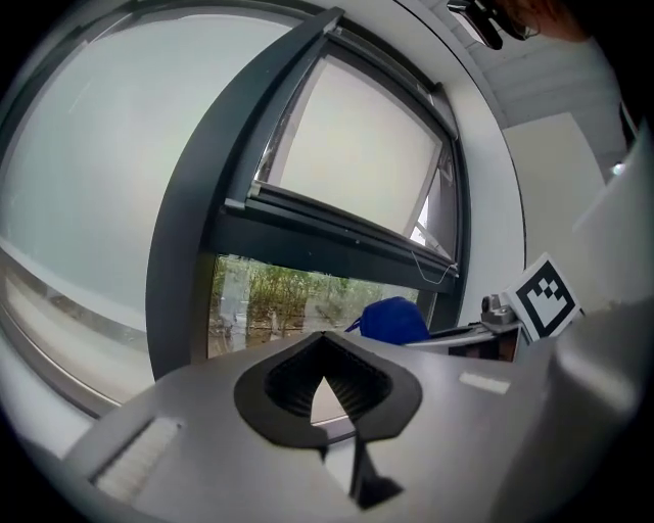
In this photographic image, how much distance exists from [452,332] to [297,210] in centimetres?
30.5

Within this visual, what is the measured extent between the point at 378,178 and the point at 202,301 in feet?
2.463

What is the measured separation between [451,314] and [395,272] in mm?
472

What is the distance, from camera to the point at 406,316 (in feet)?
0.558

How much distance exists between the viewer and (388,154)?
2.002 ft

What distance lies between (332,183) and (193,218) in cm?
51.1

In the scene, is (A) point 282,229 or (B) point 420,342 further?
(A) point 282,229

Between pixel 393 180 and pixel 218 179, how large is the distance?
728 mm

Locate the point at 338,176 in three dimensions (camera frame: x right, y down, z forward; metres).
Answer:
(0.052, -0.334, 0.568)

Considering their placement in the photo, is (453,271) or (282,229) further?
(453,271)

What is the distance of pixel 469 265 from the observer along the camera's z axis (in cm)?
56.4

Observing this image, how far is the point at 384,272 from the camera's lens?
38.8 centimetres

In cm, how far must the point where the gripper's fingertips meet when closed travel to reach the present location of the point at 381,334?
9.1

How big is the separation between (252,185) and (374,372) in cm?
28.8

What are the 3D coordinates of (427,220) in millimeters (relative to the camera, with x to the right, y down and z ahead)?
(574, -225, 763)

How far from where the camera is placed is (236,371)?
55mm

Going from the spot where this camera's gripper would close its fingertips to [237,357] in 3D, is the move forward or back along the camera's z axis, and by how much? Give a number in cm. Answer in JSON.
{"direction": "back", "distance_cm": 4.3}

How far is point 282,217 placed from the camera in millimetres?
256

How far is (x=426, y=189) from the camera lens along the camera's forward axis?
737mm

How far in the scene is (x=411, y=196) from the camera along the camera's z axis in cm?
72.3

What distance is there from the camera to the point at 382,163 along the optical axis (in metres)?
0.613

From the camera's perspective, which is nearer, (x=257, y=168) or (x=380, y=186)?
(x=257, y=168)

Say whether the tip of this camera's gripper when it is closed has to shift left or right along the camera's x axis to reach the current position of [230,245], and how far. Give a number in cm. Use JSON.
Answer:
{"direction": "left", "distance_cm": 17.0}

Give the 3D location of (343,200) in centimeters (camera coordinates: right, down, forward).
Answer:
(7.5, -24.3, 60.4)

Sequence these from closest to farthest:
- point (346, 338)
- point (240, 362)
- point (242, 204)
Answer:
point (240, 362)
point (346, 338)
point (242, 204)

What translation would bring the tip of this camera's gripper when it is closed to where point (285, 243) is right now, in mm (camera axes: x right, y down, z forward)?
(-82, -84, 169)

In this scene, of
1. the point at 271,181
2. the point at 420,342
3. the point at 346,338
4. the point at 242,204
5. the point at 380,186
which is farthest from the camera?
the point at 380,186
